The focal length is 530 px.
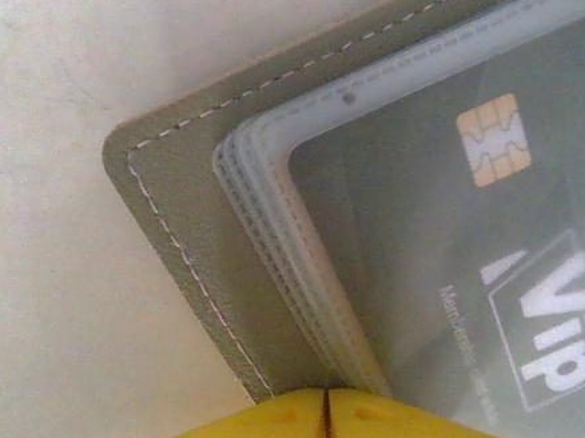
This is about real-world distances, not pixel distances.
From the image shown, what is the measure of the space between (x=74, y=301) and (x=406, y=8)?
6.5cm

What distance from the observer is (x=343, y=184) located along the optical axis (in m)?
0.077

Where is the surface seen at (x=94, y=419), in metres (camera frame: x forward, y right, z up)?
(0.087, -0.032, -0.033)

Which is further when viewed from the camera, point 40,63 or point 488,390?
point 488,390

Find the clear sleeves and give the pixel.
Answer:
(249,178)

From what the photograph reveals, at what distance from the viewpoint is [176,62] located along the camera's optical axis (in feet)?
0.240

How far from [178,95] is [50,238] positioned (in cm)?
2.8

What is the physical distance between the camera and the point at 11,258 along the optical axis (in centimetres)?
7.7

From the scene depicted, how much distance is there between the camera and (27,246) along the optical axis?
3.03 inches

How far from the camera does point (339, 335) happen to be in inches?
3.32

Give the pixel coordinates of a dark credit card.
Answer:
[518, 257]

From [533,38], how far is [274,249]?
0.049m

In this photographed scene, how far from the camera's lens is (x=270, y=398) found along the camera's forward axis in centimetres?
8.9

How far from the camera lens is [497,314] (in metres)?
0.087

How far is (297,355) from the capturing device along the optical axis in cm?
8.7

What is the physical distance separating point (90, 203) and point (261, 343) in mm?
34

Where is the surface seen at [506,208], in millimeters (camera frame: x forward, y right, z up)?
(82, 34, 2)
